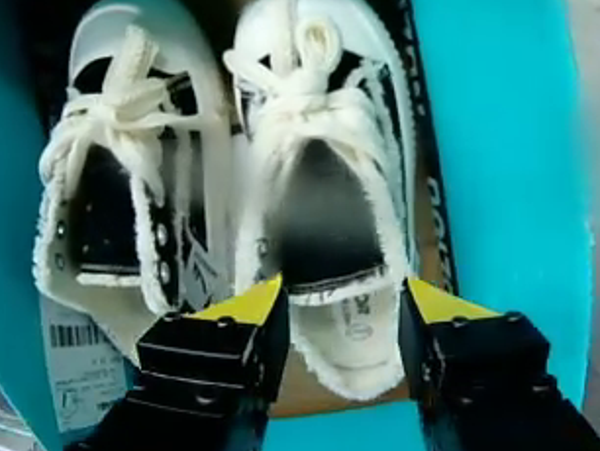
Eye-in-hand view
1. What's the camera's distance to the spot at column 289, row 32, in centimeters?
17 centimeters
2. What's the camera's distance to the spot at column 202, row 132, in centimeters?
22 centimeters
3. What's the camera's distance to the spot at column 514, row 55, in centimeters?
12 centimeters
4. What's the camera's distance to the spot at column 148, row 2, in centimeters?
20 centimeters
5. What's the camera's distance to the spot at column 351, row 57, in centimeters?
18 centimeters
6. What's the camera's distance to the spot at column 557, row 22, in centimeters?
9 centimeters
